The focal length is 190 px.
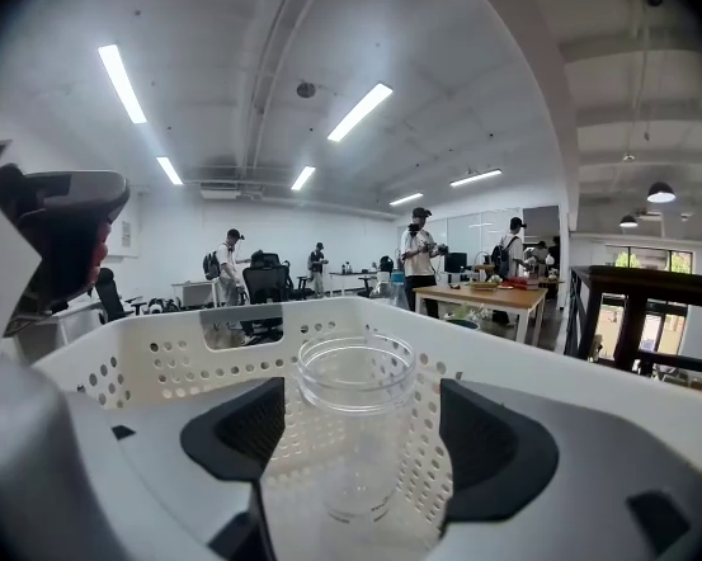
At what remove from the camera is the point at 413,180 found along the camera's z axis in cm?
543.8

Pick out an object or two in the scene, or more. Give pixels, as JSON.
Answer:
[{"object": "clear cup", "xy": [353, 386]}]

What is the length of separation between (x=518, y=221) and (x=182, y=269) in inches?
273.24

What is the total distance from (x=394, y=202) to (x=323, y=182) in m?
2.208

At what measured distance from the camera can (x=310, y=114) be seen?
2.710 metres

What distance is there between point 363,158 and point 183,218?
15.739 feet

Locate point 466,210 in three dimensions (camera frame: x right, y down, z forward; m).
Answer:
(3.171, -1.971, 4.652)

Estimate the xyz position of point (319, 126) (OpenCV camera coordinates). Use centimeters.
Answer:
(-61.4, -290.1, 305.2)

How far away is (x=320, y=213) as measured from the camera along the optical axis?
5683 mm

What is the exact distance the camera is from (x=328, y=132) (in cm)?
328.4

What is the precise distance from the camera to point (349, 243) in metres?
6.209

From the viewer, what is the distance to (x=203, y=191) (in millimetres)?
3644

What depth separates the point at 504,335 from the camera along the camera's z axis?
87.07 inches

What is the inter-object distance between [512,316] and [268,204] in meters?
6.184

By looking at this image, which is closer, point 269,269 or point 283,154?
point 269,269

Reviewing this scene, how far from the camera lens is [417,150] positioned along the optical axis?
3.885m

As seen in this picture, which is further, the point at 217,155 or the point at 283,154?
the point at 283,154

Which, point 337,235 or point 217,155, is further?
point 337,235
